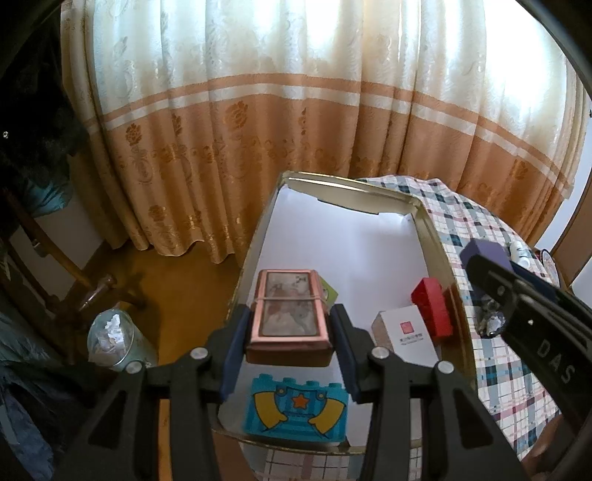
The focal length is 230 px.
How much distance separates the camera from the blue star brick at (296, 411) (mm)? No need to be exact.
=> 112
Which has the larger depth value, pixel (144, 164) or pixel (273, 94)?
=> pixel (144, 164)
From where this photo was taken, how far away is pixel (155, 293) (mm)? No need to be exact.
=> 883
